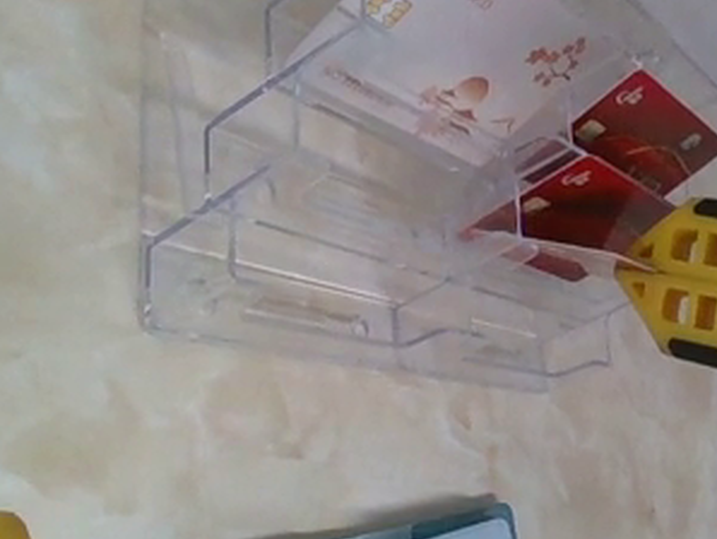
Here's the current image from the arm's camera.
The surface at (535, 453) or the surface at (253, 465), which one's closer? The surface at (253, 465)
From where this photo was taken, how far away is the surface at (3, 121)? Spell it out. Twenty-two centimetres
How far is the surface at (345, 285) from where the picture was taken? Spell it out. Thirty centimetres
